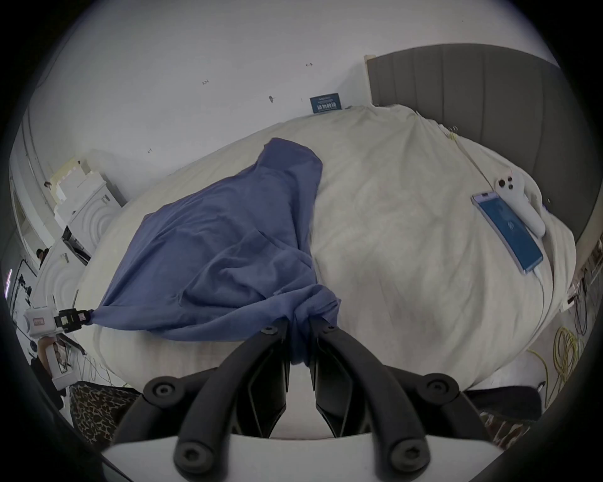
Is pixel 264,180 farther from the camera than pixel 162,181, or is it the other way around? Pixel 162,181
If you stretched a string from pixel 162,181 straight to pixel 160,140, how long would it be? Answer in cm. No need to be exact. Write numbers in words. Thirty-four centimetres
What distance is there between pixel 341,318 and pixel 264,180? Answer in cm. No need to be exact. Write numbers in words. Twenty-nine centimetres
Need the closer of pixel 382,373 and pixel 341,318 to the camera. Pixel 382,373
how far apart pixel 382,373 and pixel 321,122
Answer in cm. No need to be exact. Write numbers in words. Eighty centimetres
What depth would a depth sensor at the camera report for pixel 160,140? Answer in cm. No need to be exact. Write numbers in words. Eighty-eight centimetres
